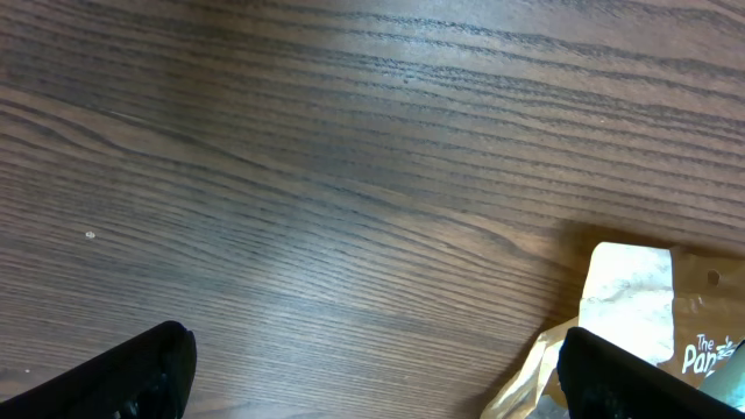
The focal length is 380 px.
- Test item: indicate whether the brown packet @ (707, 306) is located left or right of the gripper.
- Right
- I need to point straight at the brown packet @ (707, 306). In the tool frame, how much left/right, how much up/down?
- Right: 0.165 m / down: 0.052 m
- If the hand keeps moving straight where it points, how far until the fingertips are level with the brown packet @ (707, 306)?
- 0.075 m
